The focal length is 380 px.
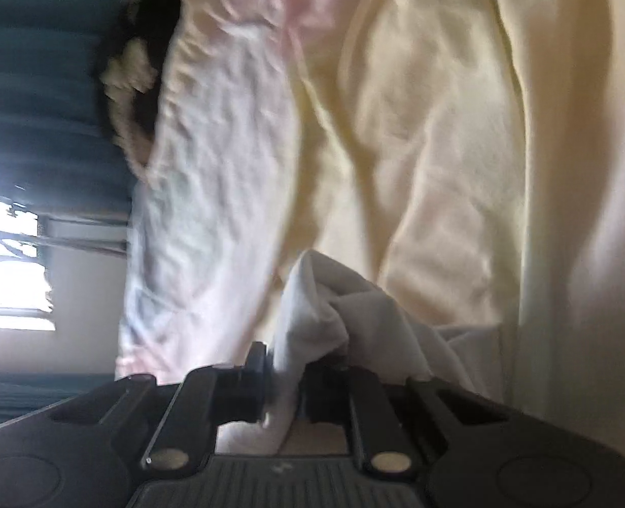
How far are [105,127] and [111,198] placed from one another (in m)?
0.298

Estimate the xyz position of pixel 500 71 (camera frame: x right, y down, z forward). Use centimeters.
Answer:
(7.3, -6.9, 11.9)

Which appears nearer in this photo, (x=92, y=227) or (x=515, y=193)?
(x=515, y=193)

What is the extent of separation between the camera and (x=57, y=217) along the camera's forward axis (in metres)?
1.068

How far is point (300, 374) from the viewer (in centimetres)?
9.7

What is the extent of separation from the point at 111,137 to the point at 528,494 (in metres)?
1.616

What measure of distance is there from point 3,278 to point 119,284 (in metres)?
0.642

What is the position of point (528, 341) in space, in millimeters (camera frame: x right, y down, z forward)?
(75, 29, 113)

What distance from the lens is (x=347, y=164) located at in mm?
201

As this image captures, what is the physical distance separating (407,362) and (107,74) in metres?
1.364

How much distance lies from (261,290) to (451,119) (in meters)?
0.170

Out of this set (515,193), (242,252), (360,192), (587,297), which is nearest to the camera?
(587,297)

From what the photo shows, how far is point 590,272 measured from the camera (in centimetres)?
9.7

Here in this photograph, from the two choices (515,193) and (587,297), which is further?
(515,193)

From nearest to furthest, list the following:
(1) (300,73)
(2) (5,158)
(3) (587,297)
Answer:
(3) (587,297) < (1) (300,73) < (2) (5,158)

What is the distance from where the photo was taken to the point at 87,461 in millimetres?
47

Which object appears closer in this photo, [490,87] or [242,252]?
[490,87]

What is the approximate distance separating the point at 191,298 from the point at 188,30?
0.347 meters

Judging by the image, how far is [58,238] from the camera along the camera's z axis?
112.3cm

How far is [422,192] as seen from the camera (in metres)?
0.158

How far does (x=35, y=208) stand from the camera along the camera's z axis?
103.7 cm

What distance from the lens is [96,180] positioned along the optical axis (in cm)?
135.1

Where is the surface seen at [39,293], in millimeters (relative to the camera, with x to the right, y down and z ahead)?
(-1370, 196, 1541)
